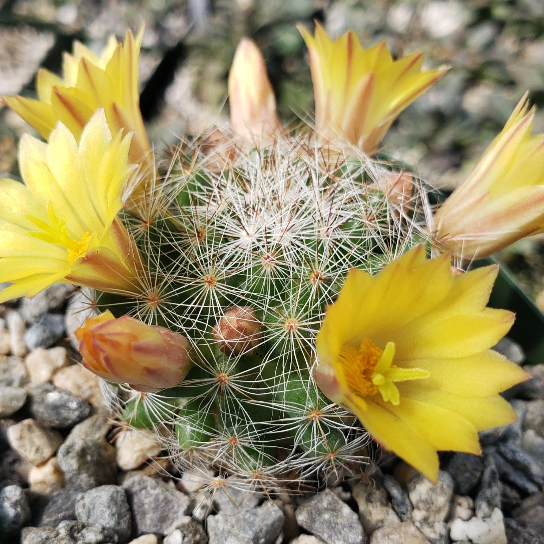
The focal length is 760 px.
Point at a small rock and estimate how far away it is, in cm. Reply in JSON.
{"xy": [154, 505], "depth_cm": 11.8}
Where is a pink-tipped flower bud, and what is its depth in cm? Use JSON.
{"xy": [133, 352], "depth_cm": 9.3}
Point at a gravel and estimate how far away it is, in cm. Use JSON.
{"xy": [56, 407], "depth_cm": 12.6}
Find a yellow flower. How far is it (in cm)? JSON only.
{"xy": [417, 357], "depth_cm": 10.2}
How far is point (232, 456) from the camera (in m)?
0.112
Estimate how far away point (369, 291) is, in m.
0.090
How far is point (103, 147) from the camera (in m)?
0.099
